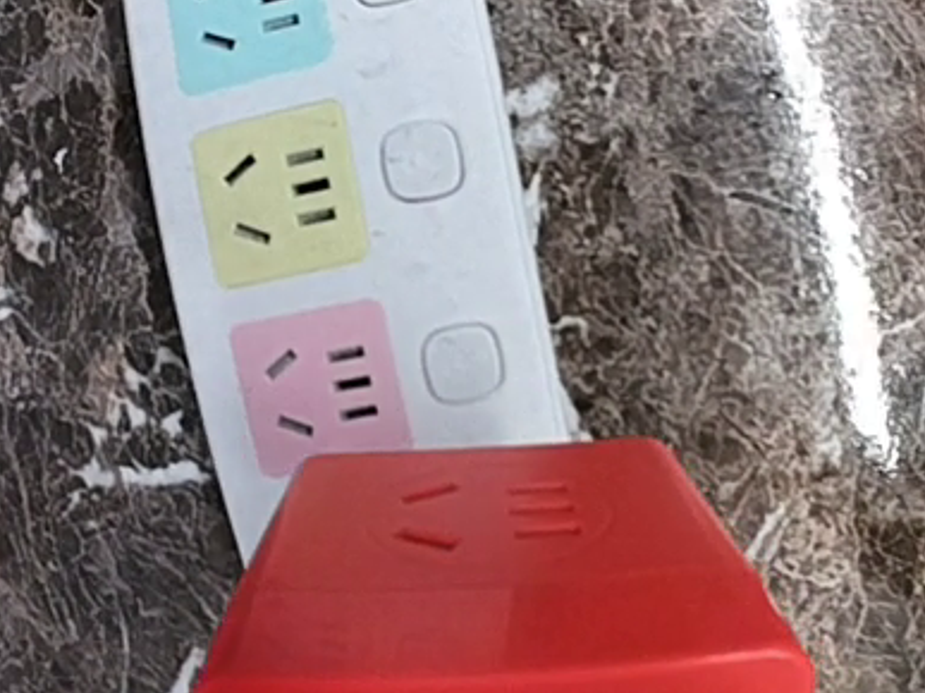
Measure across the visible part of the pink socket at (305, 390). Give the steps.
True size ≈ 3.4 cm
Endpoints: (245, 404), (395, 370)
Apparent size = sqrt((395 - 245)^2 + (404 - 370)^2) = 154 px
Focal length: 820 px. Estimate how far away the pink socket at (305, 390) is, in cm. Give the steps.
Distance = focal length * true size / apparent size = 820 * 3.4 / 154 = 18.1 cm
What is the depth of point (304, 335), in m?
0.168
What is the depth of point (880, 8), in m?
0.188
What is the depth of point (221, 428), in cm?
17.1
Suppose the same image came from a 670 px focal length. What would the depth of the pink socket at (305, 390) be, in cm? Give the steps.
Distance = focal length * true size / apparent size = 670 * 3.4 / 154 = 14.8 cm
